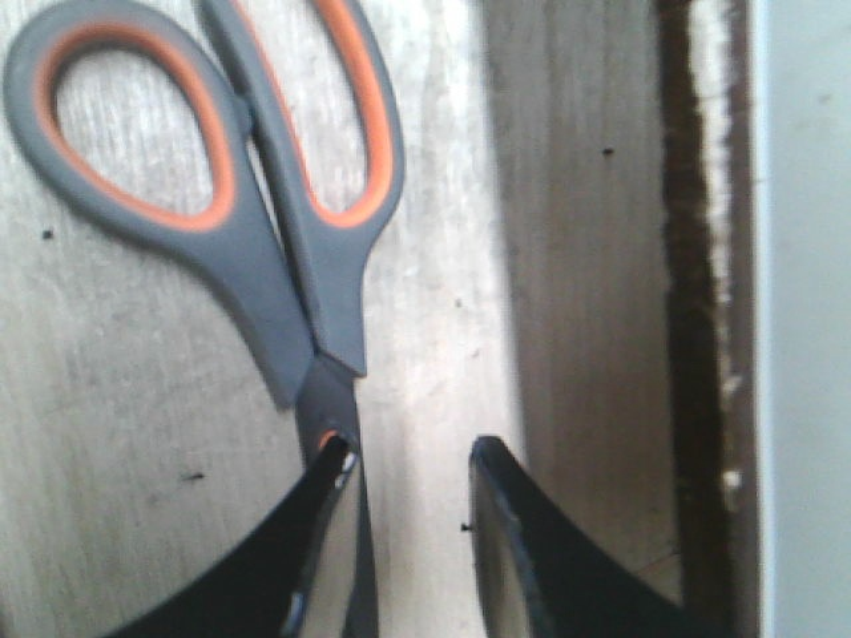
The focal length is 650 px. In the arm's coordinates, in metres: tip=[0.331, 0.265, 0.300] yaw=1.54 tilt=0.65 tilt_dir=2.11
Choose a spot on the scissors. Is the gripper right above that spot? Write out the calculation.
Scissors: pixel (287, 289)
Spot straight below the gripper: (314, 430)
Offset right in the picture ≈ -0.006 m
Offset up in the picture ≈ 0.036 m
Picture right, in the arm's axes = (cos(yaw), sin(yaw)) = (cos(1.54), sin(1.54)) = (0.031, 1.000)
Picture up, in the arm's axes = (-sin(yaw), cos(yaw)) = (-1.000, 0.031)
Move = offset right × picture right + offset up × picture up = -0.006 × (0.031, 1.000) + 0.036 × (-1.000, 0.031) = (-0.036, -0.005) m
Goal = tip + move = (0.331, 0.265) + (-0.036, -0.005) = (0.295, 0.260) m
Length of the move = √((-0.036)² + (-0.005)²) = 0.036 m
Lined up (within 0.02 m)? 0.036 ≥ 0.02, so no
